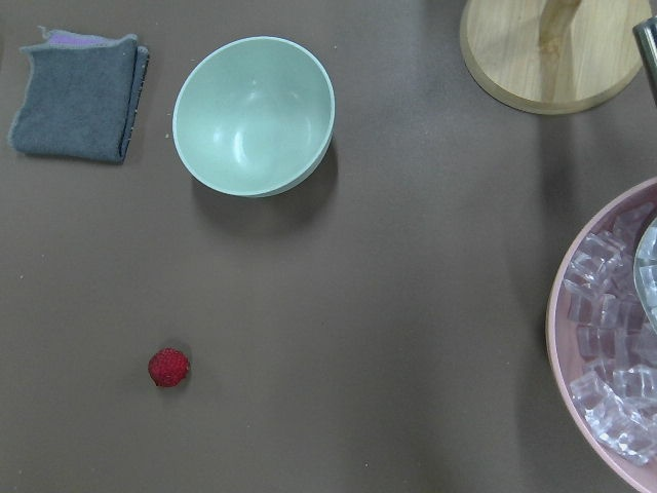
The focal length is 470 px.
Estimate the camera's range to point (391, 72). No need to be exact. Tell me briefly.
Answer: Its depth is about 0.42 metres.
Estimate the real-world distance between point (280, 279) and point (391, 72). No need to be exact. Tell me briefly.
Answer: Roughly 0.21 metres.
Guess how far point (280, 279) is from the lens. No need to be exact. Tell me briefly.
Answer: About 0.41 metres from the camera.
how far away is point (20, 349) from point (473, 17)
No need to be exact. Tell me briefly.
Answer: 0.50 metres
